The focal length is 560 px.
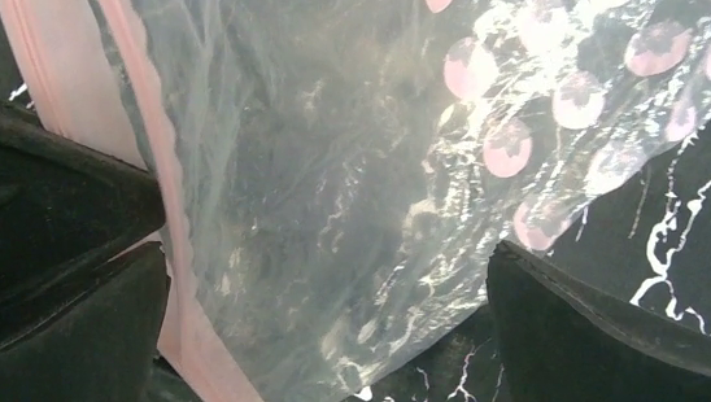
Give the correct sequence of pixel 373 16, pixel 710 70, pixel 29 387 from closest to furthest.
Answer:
pixel 29 387 < pixel 373 16 < pixel 710 70

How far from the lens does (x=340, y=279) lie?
296 millimetres

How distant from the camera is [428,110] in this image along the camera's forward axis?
0.942ft

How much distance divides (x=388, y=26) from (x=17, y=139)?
21.6 cm

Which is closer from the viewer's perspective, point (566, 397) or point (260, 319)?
point (566, 397)

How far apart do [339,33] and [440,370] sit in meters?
0.187

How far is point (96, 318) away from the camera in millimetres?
98

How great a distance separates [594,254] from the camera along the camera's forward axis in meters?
0.309

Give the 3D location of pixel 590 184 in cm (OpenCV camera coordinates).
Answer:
(12.4, -0.9, 30.2)

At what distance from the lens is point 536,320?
4.37 inches

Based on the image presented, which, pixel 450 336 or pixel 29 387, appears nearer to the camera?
pixel 29 387

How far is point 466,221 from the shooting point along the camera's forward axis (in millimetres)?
296

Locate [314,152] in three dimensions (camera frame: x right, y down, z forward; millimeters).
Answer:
(-21, -25, 285)

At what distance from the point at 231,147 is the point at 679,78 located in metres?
0.236

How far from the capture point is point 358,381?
30.7 centimetres

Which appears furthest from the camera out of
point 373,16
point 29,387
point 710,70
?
point 710,70

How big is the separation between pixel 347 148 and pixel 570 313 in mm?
196

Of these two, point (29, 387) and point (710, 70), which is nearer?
point (29, 387)

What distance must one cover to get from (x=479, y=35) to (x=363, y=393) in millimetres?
198

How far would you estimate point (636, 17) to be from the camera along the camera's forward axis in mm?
288

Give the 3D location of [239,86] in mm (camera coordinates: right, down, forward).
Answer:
(-58, -57, 275)

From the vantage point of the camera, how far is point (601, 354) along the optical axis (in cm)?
8.7

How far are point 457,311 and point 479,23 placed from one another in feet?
0.493
